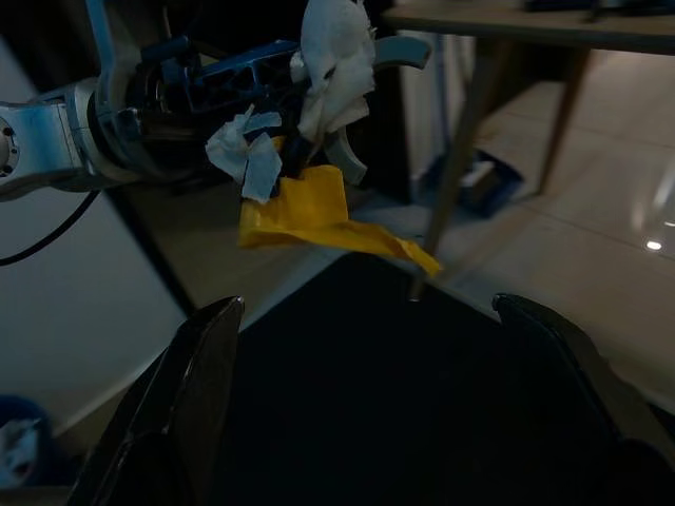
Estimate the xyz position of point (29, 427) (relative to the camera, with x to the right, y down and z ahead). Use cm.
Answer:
(-62.4, 36.5, 87.1)

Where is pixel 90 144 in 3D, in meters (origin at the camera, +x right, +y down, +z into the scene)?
(-0.130, -0.054, 0.226)

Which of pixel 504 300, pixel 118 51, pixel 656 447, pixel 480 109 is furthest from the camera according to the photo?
pixel 480 109

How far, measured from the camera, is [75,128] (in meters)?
0.223

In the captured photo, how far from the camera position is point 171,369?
0.078 meters

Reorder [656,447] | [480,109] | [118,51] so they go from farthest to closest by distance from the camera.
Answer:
[480,109] → [118,51] → [656,447]

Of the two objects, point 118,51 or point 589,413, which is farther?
point 118,51

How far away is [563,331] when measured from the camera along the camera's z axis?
8.4cm

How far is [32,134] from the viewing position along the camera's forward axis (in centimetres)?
22.5

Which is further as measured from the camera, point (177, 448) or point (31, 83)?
point (31, 83)

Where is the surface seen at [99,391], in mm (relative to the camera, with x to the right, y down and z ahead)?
(-540, 328, 975)

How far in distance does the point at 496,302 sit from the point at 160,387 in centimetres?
9.3

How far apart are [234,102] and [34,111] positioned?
0.113 metres

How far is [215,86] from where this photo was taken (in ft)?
0.653

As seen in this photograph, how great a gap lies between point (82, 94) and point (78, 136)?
22mm

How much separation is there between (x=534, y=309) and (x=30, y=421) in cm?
108.6

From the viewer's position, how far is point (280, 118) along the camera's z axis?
17.2 cm

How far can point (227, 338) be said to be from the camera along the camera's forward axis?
0.092 metres

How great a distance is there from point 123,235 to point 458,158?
0.707 m

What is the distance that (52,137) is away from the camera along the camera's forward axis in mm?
227

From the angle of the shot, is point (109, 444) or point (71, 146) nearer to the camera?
point (109, 444)

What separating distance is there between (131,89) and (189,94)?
1.34 inches

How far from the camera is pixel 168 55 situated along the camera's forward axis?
19.7 cm
